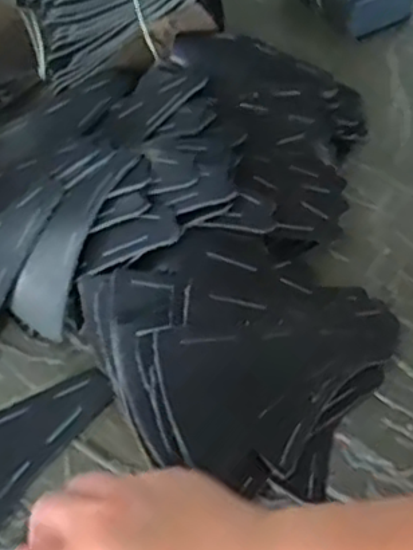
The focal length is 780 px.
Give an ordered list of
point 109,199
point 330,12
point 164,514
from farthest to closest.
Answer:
point 330,12 → point 109,199 → point 164,514

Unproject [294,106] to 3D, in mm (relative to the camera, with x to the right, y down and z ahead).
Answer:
(63, -121, 549)

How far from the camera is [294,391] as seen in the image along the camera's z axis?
42.8cm

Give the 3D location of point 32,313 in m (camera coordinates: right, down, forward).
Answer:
(-0.105, 0.022, 0.494)

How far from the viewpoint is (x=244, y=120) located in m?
0.520

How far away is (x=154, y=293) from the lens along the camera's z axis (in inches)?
18.51

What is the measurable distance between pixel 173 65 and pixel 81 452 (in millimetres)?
282

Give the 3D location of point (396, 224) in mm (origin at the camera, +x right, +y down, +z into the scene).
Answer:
(132, -35, 532)

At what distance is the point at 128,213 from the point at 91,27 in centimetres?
19.0

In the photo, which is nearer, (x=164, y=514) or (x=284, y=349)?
(x=164, y=514)

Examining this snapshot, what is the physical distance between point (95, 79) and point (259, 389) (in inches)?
11.40

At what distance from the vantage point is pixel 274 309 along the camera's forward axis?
445 mm

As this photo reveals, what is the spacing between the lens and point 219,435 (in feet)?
1.357

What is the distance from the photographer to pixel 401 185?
21.99 inches

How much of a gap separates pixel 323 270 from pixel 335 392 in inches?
3.88

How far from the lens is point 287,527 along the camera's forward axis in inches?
13.32

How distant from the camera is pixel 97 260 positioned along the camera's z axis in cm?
48.1

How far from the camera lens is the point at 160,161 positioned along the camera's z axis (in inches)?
19.02

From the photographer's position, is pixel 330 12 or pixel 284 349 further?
pixel 330 12

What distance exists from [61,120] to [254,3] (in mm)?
227

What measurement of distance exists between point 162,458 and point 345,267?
0.174 metres

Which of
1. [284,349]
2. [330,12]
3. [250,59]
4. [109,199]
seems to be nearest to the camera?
[284,349]

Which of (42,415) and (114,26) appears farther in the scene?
(114,26)
